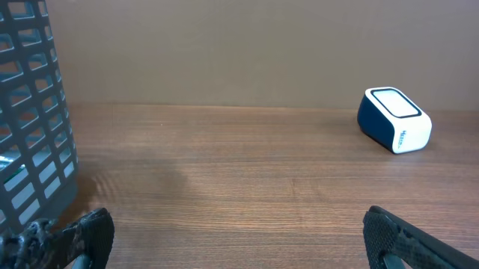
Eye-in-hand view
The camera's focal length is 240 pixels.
Report the distance the basket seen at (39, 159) lies ahead of the fingertips along the gripper's heading. I need it in cm. The approach-axis offset between the TCP and the basket is 14.2 centimetres.
Left or right of the claw is the basket? Relative to my fingers, the basket is on my left.
